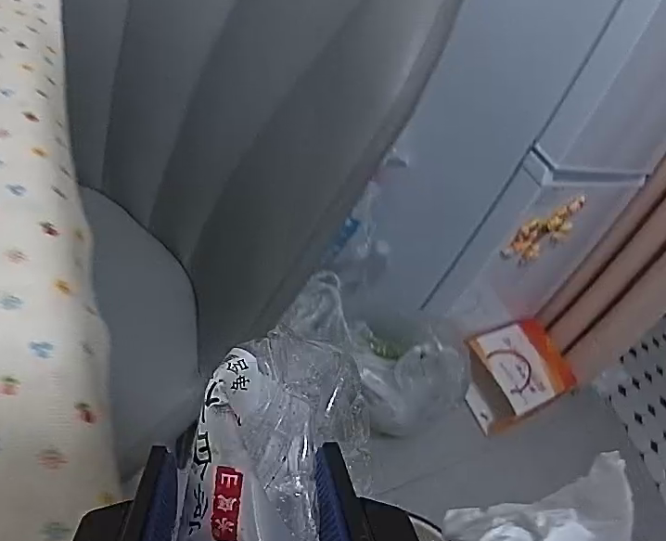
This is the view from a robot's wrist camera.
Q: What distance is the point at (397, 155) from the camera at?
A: 114.2 cm.
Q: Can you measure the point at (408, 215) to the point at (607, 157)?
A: 41.7 cm.
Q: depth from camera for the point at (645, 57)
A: 73.9 cm.
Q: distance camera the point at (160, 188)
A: 63.3 cm.
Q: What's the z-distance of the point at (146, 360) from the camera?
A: 53.1 cm.
